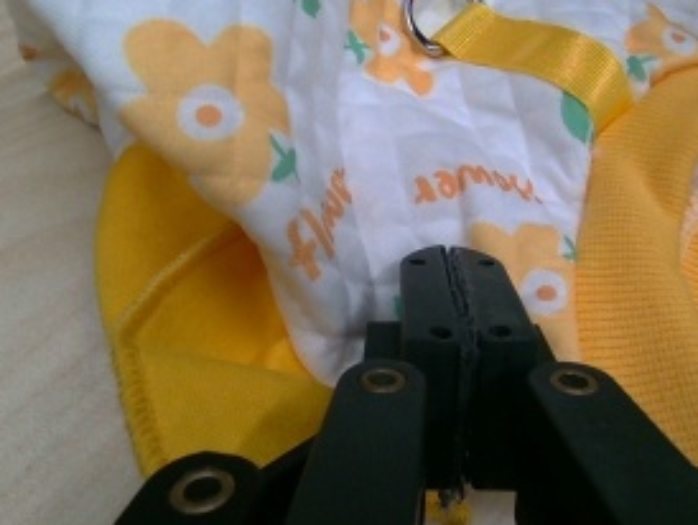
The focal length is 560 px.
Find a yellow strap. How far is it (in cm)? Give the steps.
Position in the image: (533, 47)
Edges: (459, 15), (629, 103)
Apparent span = sqrt((629 - 459)^2 + (103 - 15)^2) = 191 px
True span ≈ 4.6 cm
Depth = focal length * true span / apparent span = 560 * 4.6 / 191 = 13.5 cm
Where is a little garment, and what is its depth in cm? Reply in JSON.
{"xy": [322, 151], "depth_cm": 9.7}
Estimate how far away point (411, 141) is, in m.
0.108
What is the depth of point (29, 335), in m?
0.105
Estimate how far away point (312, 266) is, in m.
0.084
